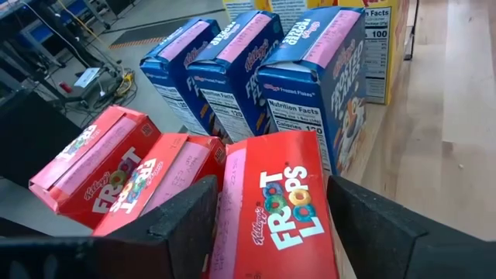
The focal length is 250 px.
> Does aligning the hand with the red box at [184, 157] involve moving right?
No.
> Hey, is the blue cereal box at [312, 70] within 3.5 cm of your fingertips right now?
No.
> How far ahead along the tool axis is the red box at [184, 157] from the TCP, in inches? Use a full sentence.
Counting only the direction the gripper points, the red box at [184, 157] is ahead of the jaw tips by 0.4 in.
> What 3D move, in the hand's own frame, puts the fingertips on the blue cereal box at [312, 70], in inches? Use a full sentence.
Go 0.9 in to the right, 1.8 in up and 1.5 in forward.
